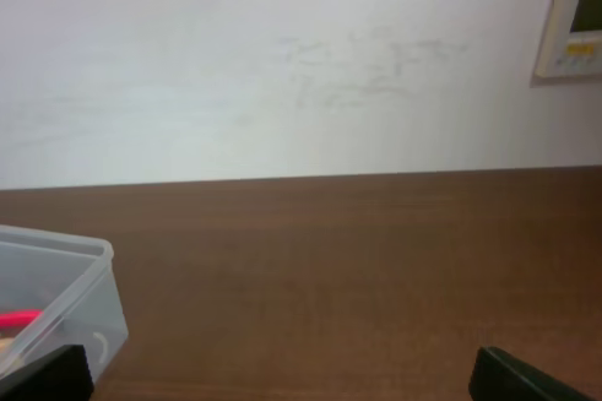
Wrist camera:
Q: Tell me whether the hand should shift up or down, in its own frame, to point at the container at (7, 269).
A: down
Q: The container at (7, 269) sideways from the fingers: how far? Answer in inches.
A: left: 10.6
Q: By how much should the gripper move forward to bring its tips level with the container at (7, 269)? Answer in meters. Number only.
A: 0.262
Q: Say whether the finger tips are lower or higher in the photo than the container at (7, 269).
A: lower
